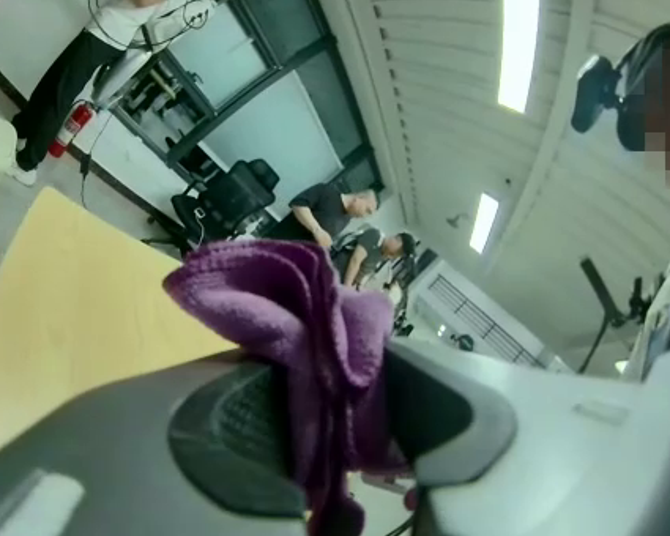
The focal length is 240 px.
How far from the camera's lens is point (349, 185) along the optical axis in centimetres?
322.7

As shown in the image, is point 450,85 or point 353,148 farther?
point 353,148

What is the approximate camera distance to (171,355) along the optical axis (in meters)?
0.305

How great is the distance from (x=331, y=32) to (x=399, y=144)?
1586 millimetres

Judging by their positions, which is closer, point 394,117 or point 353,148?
point 394,117

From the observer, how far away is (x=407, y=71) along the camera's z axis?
1.718 meters

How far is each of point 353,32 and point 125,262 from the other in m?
2.402

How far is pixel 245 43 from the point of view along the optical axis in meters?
1.333

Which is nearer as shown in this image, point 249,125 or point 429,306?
point 249,125

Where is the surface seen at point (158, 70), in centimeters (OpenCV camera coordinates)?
(-136.7, -144.2, 113.9)

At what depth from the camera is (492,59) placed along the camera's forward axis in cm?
104.2

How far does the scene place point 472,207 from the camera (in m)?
2.629

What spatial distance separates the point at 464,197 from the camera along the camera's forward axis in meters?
2.629

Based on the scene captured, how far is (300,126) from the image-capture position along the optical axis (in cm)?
223.6

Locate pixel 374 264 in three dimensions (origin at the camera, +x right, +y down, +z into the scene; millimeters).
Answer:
(300, -27, 1800)

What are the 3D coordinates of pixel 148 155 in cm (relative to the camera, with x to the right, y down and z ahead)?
(-155.4, -87.3, 149.8)

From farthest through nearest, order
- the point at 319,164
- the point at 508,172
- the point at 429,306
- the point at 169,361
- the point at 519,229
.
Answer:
the point at 429,306 > the point at 319,164 > the point at 519,229 > the point at 508,172 > the point at 169,361

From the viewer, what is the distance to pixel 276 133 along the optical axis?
2134 mm

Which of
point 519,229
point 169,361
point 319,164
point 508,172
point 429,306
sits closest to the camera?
point 169,361

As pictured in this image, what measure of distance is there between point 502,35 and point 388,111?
152.9 centimetres

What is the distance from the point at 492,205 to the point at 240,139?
7.999ft

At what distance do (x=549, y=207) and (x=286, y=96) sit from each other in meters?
2.683

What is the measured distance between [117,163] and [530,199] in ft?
10.833
